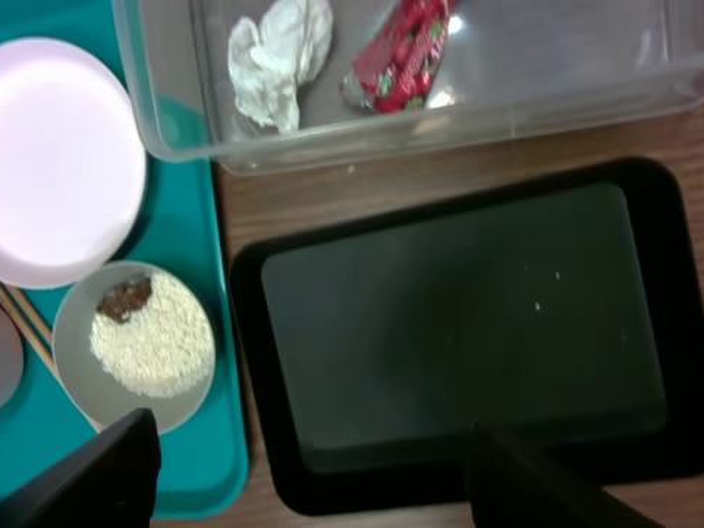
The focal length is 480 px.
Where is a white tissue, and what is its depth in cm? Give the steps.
Location: (279, 50)
Edge pixels: (229, 66), (321, 66)
Span in pixels = 321 - 229 = 92 px
Physical span ≈ 6.0 cm
Depth = focal length * physical span / span in pixels = 480 * 6.0 / 92 = 31.3 cm
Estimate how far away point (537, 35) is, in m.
0.30
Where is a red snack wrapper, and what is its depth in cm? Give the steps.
Location: (387, 82)
Edge pixels: (371, 41), (438, 65)
Span in pixels = sqrt((438 - 371)^2 + (65 - 41)^2) = 71 px
Physical span ≈ 4.3 cm
Depth = focal length * physical span / span in pixels = 480 * 4.3 / 71 = 29.1 cm
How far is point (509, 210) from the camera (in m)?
0.31
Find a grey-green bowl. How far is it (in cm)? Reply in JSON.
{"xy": [100, 396], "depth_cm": 34.4}
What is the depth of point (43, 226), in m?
0.37
